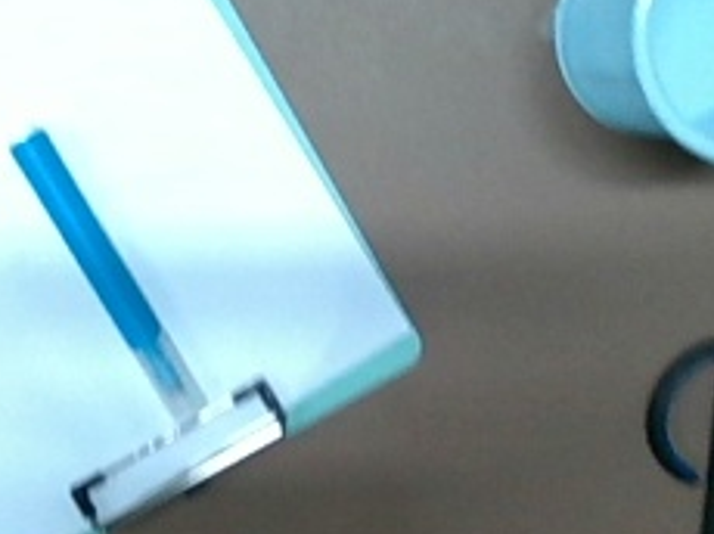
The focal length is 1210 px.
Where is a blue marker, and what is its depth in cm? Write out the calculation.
Pixel: (69, 212)
Edge pixels: (26, 137), (192, 414)
Size in pixels = sqrt((192 - 26)**2 + (414 - 137)**2) = 323 px
Real size ~ 12.9 cm
Distance from the camera = focal length * real size / size in pixels = 1210 * 12.9 / 323 = 48.3 cm
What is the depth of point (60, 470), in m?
0.508
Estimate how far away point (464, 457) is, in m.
0.508
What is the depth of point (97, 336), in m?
0.493
